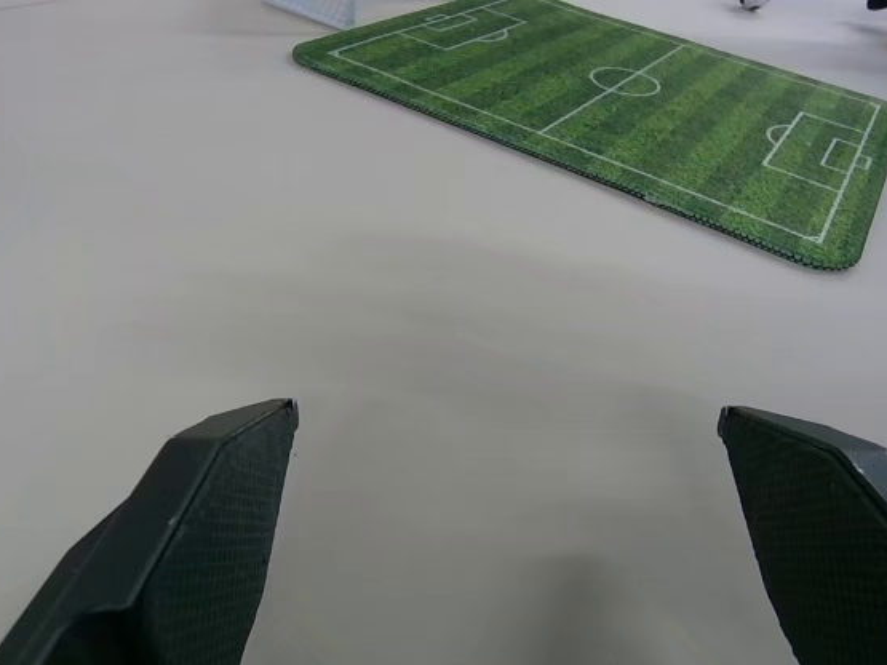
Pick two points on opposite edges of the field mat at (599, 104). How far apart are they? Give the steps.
True size ≈ 23.5 cm
Opposite edges: (358, 27), (879, 194)
Apparent size = √((879 − 358)² + (194 − 27)²) = 547 px
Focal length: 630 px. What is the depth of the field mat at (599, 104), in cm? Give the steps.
Distance = focal length × true size / apparent size = 630 × 23.5 / 547 = 27.1 cm
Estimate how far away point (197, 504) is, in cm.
6.5
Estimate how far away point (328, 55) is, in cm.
26.5
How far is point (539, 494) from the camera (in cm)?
11.9
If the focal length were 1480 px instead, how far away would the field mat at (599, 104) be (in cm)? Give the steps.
Distance = focal length × true size / apparent size = 1480 × 23.5 / 547 = 63.6 cm
